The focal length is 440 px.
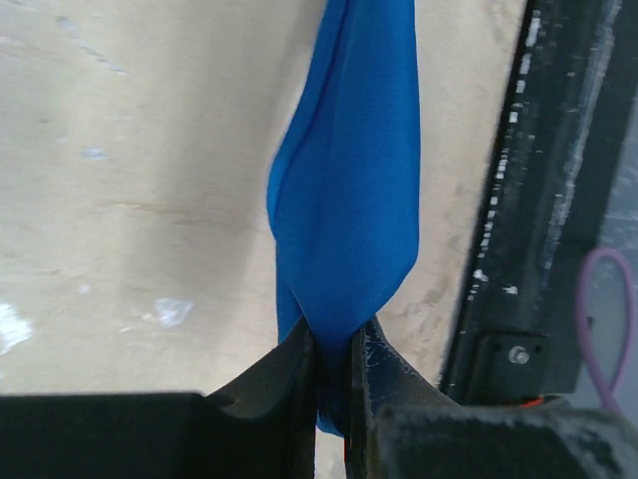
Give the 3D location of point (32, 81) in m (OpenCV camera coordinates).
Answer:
(-0.123, -0.069, 0.202)

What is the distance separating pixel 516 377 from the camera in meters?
0.313

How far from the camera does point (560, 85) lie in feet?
0.944

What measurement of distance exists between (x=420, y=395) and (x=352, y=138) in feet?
0.207

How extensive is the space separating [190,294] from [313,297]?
0.469 ft

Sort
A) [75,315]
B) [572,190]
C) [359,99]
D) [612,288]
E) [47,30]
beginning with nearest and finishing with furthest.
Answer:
[359,99], [47,30], [75,315], [572,190], [612,288]

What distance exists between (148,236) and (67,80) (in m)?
0.078

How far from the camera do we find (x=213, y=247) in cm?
23.7

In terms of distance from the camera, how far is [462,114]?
272mm

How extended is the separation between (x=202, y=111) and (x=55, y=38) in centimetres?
6.5

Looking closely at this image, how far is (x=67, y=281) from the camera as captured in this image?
0.716 ft

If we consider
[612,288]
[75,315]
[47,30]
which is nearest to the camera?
[47,30]

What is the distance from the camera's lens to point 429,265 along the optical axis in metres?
0.283

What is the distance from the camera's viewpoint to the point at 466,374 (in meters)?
0.302

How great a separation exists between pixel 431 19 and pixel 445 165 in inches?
3.44

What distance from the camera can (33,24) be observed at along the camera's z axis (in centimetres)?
19.8

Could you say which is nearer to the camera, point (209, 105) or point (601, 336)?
point (209, 105)

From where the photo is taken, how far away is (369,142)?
0.356 ft

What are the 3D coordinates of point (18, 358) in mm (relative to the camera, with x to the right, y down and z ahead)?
(-140, 56, 217)

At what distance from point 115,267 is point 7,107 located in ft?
0.267

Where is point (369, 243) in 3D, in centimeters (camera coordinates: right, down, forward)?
(1.3, 0.1, 10.7)

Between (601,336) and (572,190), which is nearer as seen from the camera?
(572,190)

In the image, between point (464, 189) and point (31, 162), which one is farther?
point (464, 189)
